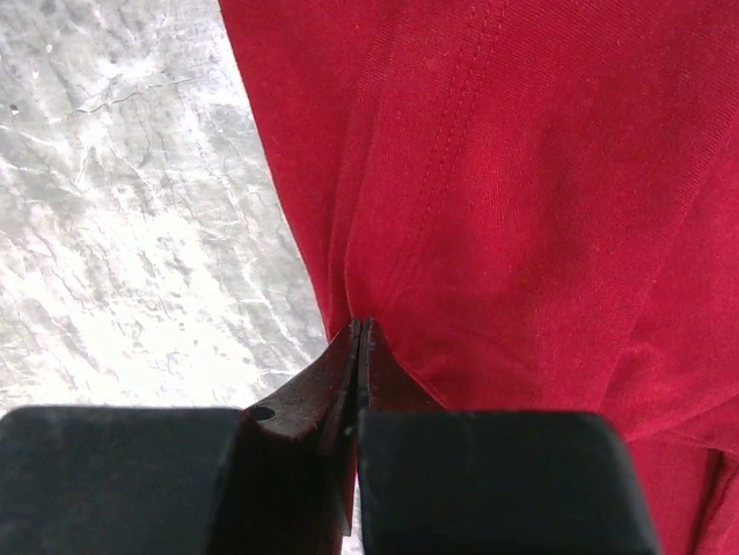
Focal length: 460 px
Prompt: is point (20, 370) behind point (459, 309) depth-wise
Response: yes

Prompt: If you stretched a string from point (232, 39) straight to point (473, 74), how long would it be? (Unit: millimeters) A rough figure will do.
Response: ~74mm

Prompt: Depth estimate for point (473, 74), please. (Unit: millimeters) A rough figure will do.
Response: ~123mm

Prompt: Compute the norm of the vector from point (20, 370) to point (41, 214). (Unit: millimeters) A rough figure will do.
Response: ~76mm

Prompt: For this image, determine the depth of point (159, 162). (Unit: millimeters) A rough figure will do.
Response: ~162mm

